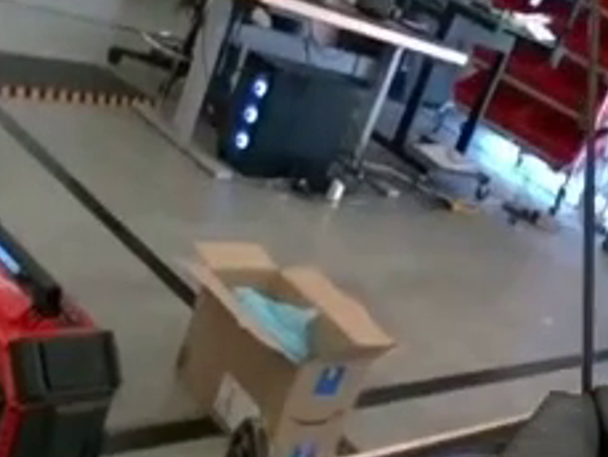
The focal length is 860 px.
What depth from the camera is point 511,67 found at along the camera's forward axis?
5.06m

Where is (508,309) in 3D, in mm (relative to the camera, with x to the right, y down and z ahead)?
(822, 325, 3395)

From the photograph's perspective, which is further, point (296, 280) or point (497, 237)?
point (497, 237)

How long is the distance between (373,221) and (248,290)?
1767 mm

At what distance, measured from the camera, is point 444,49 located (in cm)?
368.2

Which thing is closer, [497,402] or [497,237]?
[497,402]

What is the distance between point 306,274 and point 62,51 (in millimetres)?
2443

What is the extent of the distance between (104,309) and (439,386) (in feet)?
3.18

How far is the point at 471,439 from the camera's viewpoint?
0.69 meters

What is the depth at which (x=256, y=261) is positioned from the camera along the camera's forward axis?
2.28 metres

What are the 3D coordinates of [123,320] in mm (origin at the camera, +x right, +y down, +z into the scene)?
(-450, 244, 2422)

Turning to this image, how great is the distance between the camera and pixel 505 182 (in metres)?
5.03

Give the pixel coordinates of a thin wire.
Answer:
(593, 195)

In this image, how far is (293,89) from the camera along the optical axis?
371.8 cm

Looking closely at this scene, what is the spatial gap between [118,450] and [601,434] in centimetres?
192.8

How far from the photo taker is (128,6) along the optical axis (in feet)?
17.69

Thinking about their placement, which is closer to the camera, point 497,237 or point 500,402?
point 500,402

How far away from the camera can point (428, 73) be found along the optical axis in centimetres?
476.9
